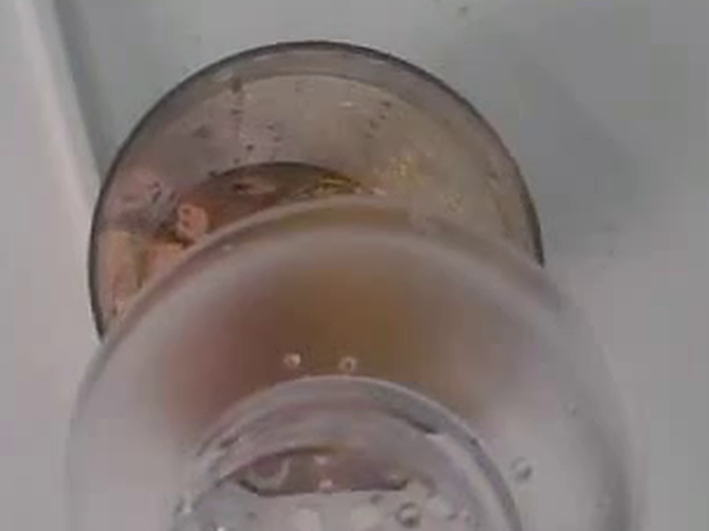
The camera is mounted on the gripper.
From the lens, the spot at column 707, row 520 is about 36.8 cm away.
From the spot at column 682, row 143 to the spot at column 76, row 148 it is 19.5 cm.
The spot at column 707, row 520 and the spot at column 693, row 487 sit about 1.1 cm from each other.
